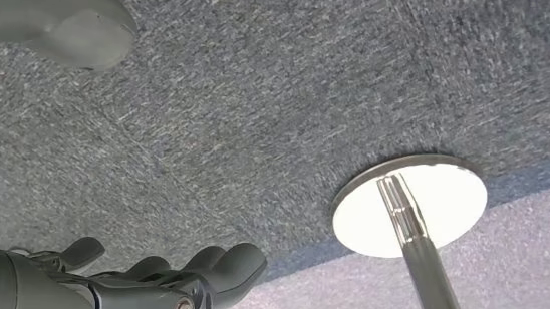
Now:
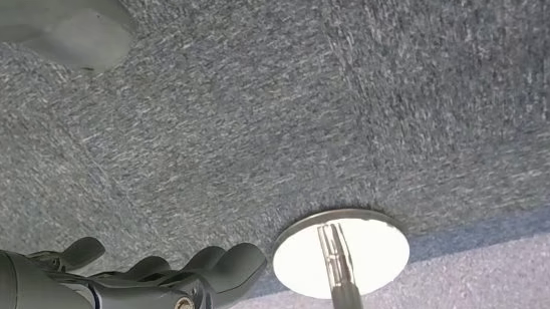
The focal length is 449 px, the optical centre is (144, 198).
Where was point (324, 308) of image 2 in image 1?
[394, 268]
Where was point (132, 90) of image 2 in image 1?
[164, 59]
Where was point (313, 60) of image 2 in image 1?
out of view
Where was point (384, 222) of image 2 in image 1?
[454, 164]
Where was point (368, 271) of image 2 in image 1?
[442, 222]
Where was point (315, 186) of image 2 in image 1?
[371, 135]
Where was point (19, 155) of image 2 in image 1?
[58, 144]
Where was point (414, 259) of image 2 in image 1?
[492, 203]
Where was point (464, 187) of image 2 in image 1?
[546, 113]
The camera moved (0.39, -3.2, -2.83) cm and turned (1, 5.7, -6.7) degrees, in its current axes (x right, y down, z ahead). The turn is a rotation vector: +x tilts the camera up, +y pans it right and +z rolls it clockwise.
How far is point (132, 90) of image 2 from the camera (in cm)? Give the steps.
Match in image 1: (164, 59)
Lens distortion: small
Without the rotation = (164, 59) rotated by (-1, -5.7, 6.7) degrees = (135, 68)
Disparity in y = 68 - 90 = -22 px
Pixels from centre = 68 - 198 = -130 px
Depth = (focal length · move down - pixels from centre · move ahead) / disparity = (449 · (-3.2) - (-130) · (-2.83)) / (-22) = (-1436.8 - 367.9) / (-22) = -1804.7 / (-22) = 82.0 cm
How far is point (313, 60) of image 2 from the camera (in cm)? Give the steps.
Match in image 1: out of view, so can't triangulate
Depth ≈ 71.1 cm
